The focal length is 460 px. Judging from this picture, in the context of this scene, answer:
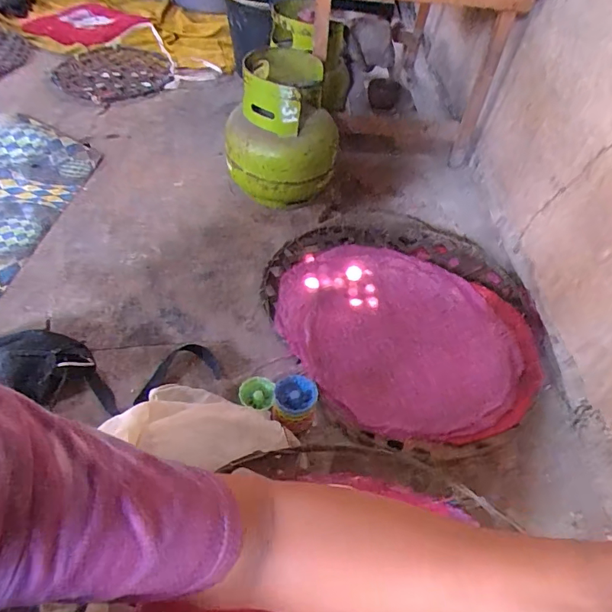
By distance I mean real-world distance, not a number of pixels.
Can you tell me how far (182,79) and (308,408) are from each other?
1095 millimetres

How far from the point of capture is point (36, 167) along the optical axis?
1064mm

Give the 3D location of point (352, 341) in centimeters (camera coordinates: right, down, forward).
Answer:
(8.3, 6.4, 82.3)

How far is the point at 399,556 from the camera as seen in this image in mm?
291

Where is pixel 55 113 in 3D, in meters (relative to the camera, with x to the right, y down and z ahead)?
(-0.635, -0.488, 1.173)

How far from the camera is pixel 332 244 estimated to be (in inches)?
40.18

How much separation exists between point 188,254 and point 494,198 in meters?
0.76

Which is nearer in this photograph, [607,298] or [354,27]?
[607,298]

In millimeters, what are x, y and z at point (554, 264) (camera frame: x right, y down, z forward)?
(476, -80, 886)

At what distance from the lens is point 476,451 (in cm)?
69.3

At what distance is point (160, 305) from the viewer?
86.0cm

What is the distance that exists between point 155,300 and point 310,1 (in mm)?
798

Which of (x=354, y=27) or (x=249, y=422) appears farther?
(x=354, y=27)

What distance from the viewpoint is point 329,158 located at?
1.03 metres

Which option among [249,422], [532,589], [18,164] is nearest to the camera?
[532,589]

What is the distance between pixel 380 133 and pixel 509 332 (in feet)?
2.34

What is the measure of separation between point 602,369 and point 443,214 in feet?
1.92

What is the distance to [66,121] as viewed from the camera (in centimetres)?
116.8

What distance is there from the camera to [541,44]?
1.03 metres

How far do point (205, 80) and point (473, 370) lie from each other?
1.11 m

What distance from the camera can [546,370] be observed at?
83.0 cm

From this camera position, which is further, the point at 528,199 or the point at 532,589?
the point at 528,199

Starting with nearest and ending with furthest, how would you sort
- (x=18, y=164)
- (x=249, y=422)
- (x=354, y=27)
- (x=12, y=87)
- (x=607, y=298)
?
(x=249, y=422), (x=607, y=298), (x=18, y=164), (x=12, y=87), (x=354, y=27)
